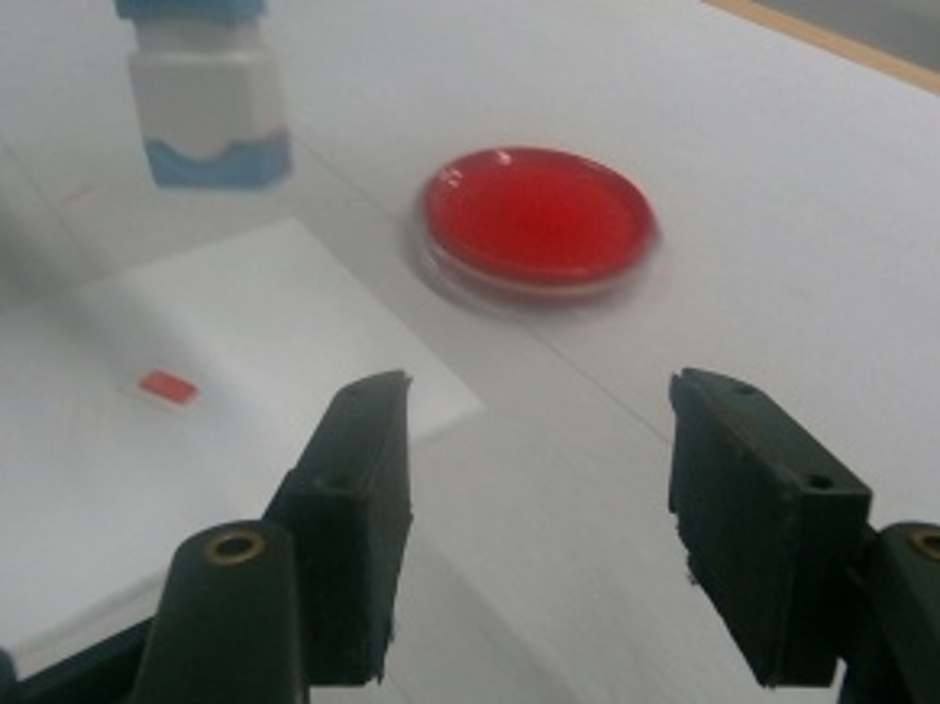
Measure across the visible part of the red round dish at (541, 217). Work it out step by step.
Physical size ≈ 7.2 cm
Edges: (428, 219), (650, 219)
Apparent size = 650 - 428 = 222 px
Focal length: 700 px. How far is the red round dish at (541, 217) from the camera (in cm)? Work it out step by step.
Depth = focal length * physical size / apparent size = 700 * 7.2 / 222 = 22.7 cm
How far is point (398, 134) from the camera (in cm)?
28.3
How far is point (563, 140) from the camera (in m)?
0.292
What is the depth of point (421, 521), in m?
0.161
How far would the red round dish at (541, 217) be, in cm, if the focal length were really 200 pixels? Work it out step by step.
Depth = focal length * physical size / apparent size = 200 * 7.2 / 222 = 6.5 cm
